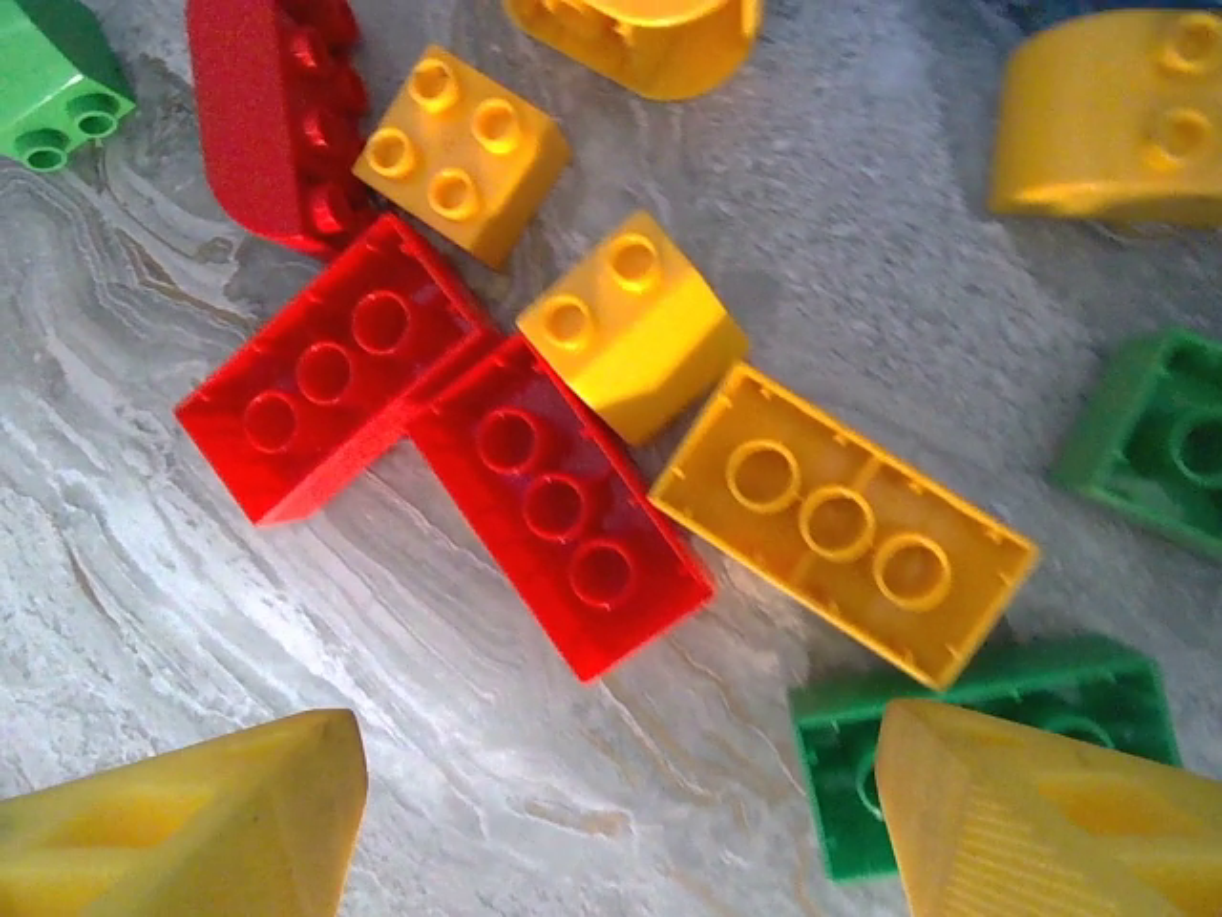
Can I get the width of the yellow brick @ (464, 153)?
0.036 m
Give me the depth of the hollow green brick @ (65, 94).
0.170 m
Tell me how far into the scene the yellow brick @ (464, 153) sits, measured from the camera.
0.150 m
